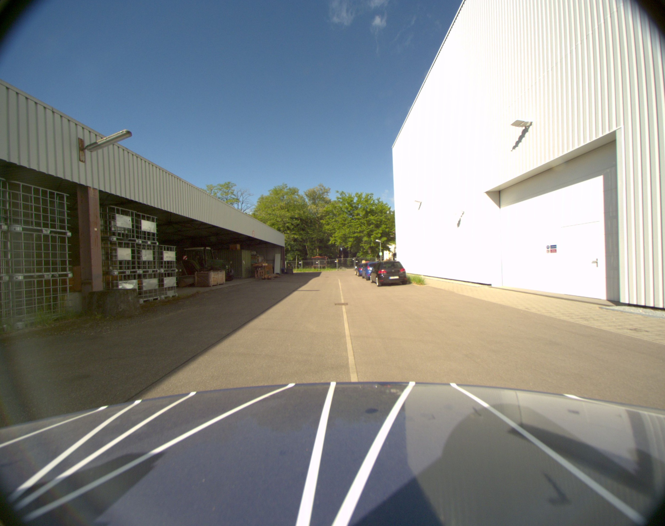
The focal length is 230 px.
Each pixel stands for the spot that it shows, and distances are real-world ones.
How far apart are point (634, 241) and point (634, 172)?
1.58 m

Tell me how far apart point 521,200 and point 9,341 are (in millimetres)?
15943

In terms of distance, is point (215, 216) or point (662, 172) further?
point (215, 216)

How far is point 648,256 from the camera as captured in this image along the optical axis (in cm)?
516

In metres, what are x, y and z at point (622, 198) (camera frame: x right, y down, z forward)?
(6.90, -1.61, 5.58)

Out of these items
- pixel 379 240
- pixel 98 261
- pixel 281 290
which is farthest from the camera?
pixel 379 240

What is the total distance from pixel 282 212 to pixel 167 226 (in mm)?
22434

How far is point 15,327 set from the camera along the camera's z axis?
18.6 feet

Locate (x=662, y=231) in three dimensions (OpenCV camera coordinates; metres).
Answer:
(6.94, -0.72, 4.93)

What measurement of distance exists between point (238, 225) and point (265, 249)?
16216 millimetres

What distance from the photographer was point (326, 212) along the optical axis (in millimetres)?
48295

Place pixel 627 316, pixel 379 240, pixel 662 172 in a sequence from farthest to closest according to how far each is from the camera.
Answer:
pixel 379 240 > pixel 627 316 > pixel 662 172

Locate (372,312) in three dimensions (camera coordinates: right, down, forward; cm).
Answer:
(132, 157, 784)

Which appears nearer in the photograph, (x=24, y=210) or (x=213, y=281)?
(x=24, y=210)

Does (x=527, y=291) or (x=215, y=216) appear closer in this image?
(x=527, y=291)

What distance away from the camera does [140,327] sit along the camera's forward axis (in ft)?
20.5

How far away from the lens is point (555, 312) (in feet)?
20.5

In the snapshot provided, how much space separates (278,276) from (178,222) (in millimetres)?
10140

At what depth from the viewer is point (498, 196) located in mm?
10630

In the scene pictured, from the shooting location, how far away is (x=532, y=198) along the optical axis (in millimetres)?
8936

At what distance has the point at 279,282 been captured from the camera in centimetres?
1974

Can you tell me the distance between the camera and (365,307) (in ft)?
28.9

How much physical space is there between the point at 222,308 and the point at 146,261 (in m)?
3.57
